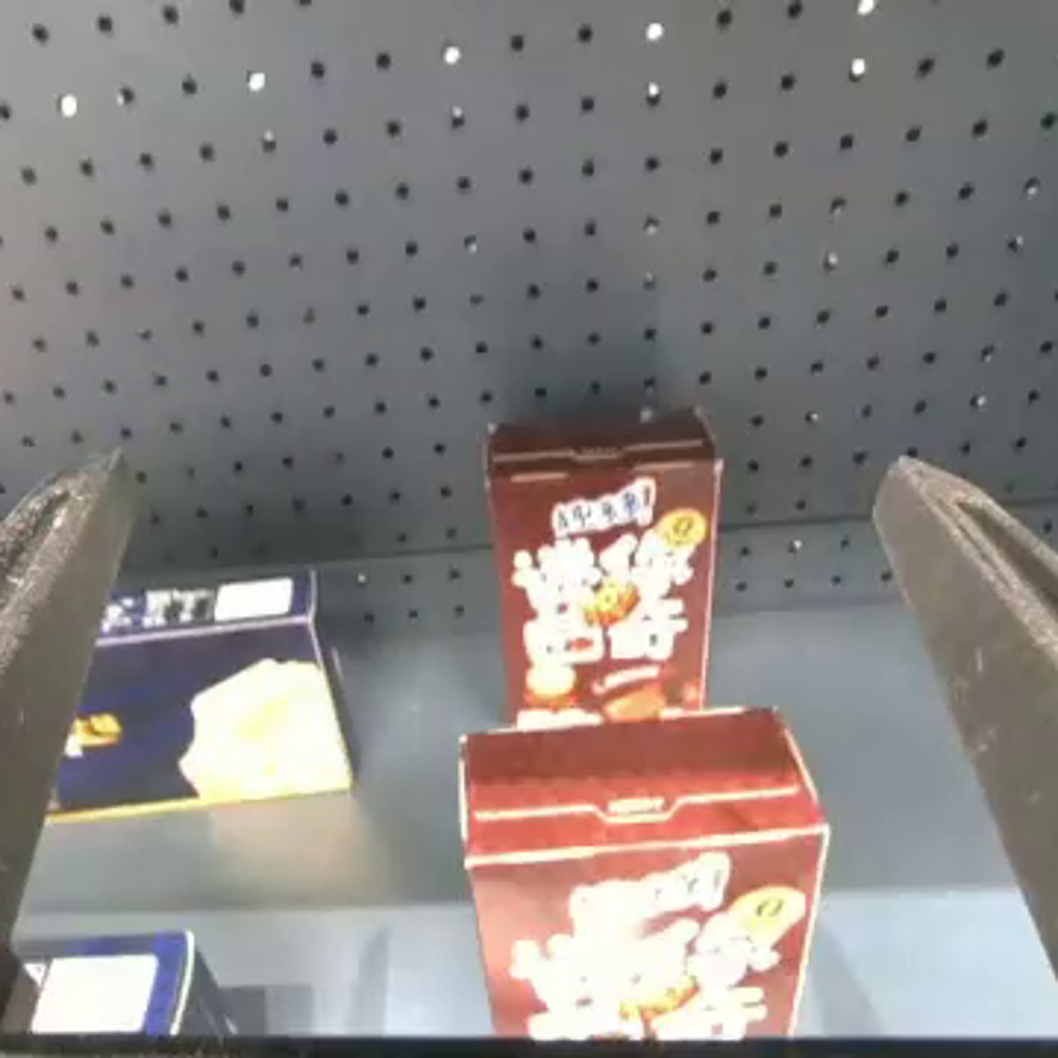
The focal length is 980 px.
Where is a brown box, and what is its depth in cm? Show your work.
Location: (642, 868)
Edge pixels: (473, 895), (825, 866)
Size in the image = √((825 − 473)² + (895 − 866)²) = 353 px
True size ≈ 8.7 cm
Depth = focal length × true size / size in the image = 980 × 8.7 / 353 = 24.2 cm
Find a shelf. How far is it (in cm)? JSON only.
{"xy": [395, 818], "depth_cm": 43.4}
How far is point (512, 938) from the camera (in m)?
0.254
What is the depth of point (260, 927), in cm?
39.6
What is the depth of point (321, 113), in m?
0.365
